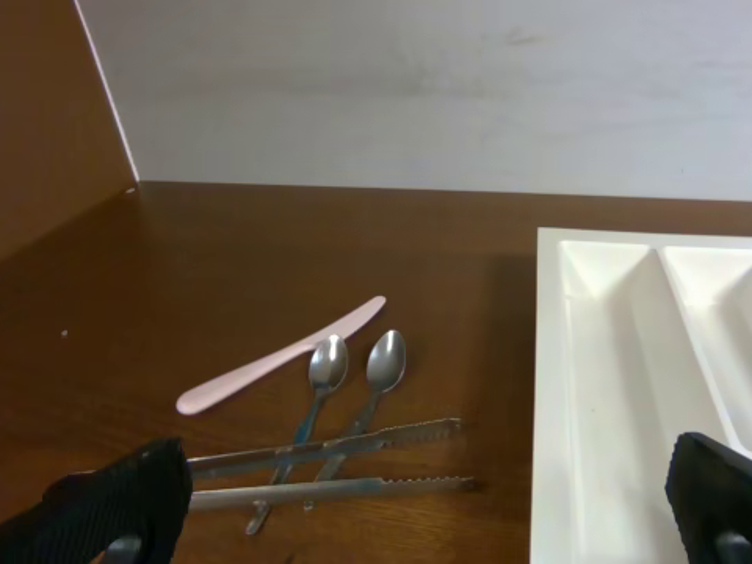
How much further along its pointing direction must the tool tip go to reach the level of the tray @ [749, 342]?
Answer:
I'd say 9.8 in.
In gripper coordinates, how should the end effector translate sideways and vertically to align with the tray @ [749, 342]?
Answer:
Go 9.3 in to the right and 5.2 in down.
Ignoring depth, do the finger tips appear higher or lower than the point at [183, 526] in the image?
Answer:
In the image, the finger tips appear higher than the point at [183, 526].
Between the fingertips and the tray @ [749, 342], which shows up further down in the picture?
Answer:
In the picture, the fingertips appear further down.
